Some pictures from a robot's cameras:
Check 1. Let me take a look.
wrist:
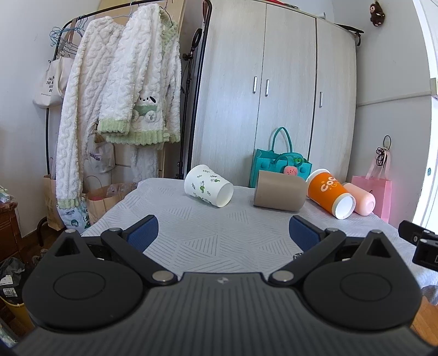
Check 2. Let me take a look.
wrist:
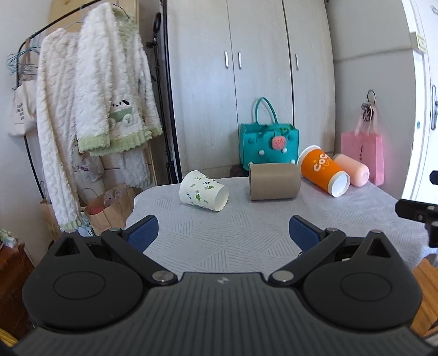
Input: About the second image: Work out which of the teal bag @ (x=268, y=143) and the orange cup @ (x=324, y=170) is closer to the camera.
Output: orange cup
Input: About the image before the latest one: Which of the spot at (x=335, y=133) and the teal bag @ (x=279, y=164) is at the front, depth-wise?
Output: teal bag @ (x=279, y=164)
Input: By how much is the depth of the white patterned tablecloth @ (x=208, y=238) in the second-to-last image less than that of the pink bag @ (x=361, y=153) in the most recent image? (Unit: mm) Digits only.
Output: 649
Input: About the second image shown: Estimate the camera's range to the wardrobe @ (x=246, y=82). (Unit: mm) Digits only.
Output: 1053
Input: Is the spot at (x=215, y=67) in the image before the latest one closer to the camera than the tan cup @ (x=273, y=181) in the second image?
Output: nope
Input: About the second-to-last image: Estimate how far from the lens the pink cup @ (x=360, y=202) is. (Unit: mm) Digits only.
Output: 414
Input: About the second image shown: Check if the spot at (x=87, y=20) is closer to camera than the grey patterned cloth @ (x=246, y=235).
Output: nope
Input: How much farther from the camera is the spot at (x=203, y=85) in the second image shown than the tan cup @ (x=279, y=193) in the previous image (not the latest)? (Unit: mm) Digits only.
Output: 624
